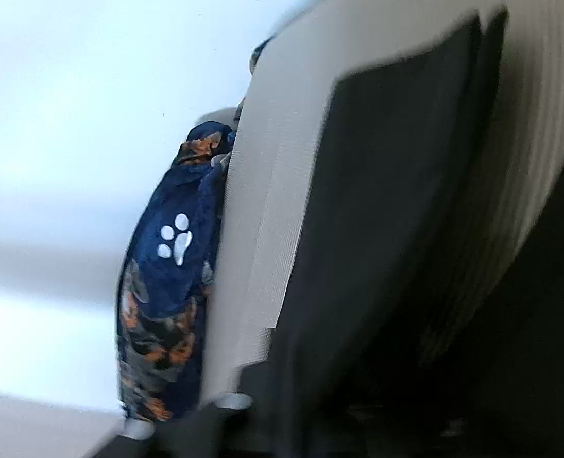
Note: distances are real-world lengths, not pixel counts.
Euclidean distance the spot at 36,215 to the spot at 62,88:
23.7cm
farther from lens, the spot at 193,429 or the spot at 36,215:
the spot at 36,215
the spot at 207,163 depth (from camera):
50.4cm
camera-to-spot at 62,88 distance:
41.9cm
